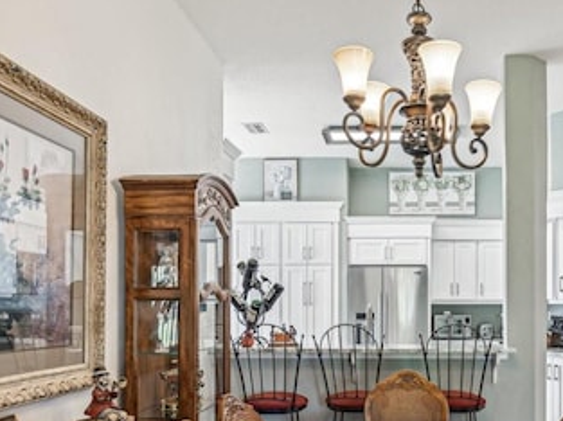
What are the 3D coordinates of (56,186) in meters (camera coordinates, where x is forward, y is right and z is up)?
(2.46, -0.79, 0.07)

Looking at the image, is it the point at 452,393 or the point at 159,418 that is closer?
the point at 159,418

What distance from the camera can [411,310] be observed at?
7.24m

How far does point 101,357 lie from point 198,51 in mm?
2271

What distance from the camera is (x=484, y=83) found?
2.56 meters

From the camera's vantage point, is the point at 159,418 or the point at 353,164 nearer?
the point at 159,418

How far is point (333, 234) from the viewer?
7.31 meters

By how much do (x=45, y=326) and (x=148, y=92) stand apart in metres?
1.50

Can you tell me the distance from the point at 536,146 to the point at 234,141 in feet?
11.6

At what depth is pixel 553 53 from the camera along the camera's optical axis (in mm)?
4201

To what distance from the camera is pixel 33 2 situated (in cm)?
241

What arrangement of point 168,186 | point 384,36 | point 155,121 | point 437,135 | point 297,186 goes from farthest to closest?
point 297,186 → point 384,36 → point 155,121 → point 168,186 → point 437,135

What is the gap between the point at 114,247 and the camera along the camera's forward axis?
2.96 metres

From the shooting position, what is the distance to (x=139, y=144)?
10.8 ft

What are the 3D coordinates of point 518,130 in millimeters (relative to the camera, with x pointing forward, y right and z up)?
(4206, 1620, 550)

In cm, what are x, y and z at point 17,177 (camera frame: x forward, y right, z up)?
(220, -82, 9)

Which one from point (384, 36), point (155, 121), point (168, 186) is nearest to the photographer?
point (168, 186)

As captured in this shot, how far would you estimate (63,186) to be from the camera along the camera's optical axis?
250 centimetres

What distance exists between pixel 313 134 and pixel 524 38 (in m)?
2.83

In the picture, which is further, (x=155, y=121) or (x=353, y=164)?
(x=353, y=164)

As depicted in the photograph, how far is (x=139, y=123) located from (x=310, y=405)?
2175mm

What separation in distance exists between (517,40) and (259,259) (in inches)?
163

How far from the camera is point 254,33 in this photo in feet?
13.9
